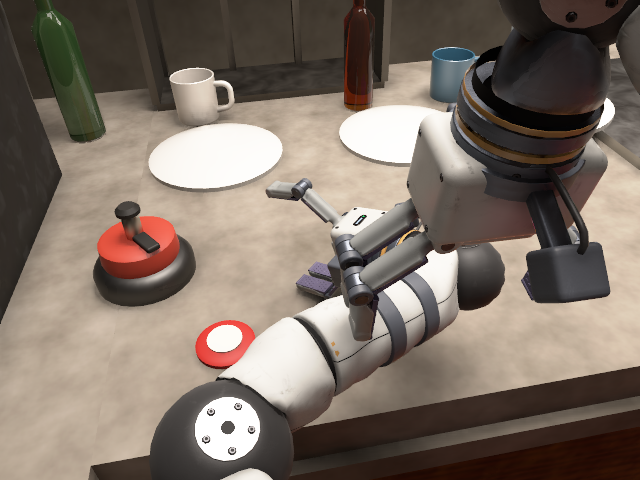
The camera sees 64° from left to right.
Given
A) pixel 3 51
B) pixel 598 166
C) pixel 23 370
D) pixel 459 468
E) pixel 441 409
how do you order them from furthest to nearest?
pixel 459 468
pixel 3 51
pixel 23 370
pixel 441 409
pixel 598 166

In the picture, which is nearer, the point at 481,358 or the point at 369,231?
the point at 369,231

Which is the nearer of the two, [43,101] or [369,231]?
[369,231]

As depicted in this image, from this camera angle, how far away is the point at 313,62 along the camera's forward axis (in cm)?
126.4

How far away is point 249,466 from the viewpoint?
29.1 centimetres

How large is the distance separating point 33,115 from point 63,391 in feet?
1.58

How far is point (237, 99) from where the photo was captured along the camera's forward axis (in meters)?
1.12

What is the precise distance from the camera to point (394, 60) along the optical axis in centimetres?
203.2

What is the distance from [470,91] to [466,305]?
0.26m

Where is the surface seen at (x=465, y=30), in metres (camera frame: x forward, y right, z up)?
(2.010, 0.568, 0.818)

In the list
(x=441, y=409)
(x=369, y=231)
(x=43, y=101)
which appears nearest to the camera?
(x=369, y=231)

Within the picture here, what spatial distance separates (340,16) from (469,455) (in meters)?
1.70

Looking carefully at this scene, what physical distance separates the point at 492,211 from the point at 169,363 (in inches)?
16.98

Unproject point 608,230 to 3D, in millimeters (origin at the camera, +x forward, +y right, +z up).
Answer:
(730, 409, 13)

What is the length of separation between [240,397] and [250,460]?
0.123 feet

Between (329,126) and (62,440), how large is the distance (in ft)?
2.36

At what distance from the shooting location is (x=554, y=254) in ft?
0.70

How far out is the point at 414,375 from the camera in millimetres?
547

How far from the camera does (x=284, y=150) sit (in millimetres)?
947

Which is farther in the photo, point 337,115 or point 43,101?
point 43,101

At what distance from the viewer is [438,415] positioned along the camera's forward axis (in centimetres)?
53.6

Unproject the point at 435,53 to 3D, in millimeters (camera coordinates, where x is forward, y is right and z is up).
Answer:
(1080, 242, 391)

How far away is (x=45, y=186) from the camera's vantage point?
0.82m
